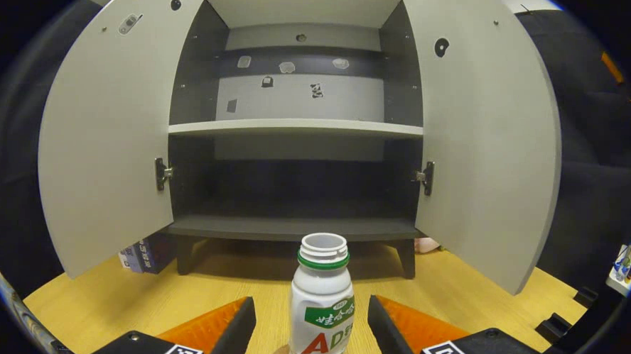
From the camera's point of view, how much farther is point (317, 145) than point (418, 65) (inches)? 9 inches
Now find how far point (317, 145) is from point (339, 106). Answer in inches. 6 inches
Say whether point (339, 106) sits closer to the lens than point (230, 323) does. no
What distance is point (320, 92) from the camera at (inches)? 24 inches
What's the range from the camera to point (206, 267) (inches)? 16 inches
Please tell me the depth of point (320, 291) as seen from the camera. Answer in inches. 6 inches
